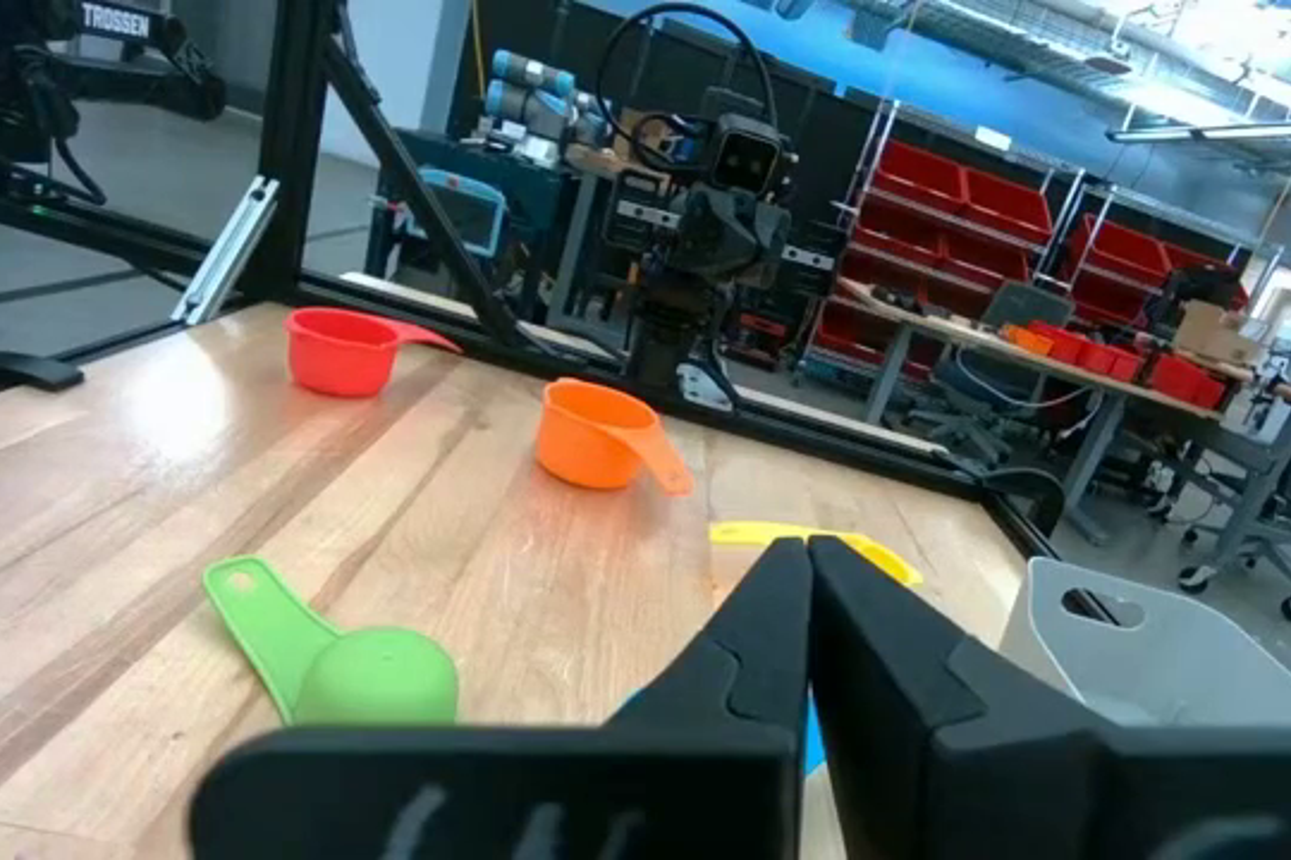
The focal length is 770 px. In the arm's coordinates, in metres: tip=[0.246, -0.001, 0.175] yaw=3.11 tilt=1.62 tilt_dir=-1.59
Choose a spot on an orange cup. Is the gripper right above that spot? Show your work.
Orange cup: pixel (603, 438)
Spot straight below the gripper: below the picture
Error right in the picture ≈ -0.056 m
Error up in the picture ≈ 0.397 m
Picture right, in the arm's axes = (cos(yaw), sin(yaw)) = (cos(3.11), sin(3.11)) = (-1.000, 0.032)
Picture up, in the arm's axes = (-sin(yaw), cos(yaw)) = (-0.032, -1.000)
Move = error right · picture right + error up · picture up = -0.056 · (-1.000, 0.032) + 0.397 · (-0.032, -1.000) = (0.043, -0.399) m
New position = tip + move = (0.246, -0.001) + (0.043, -0.399) = (0.289, -0.400) m
Length of the move = √(0.043² + (-0.399)²) = 0.401 m
Lined up (within 0.02 m)? 0.401 ≥ 0.02, so no
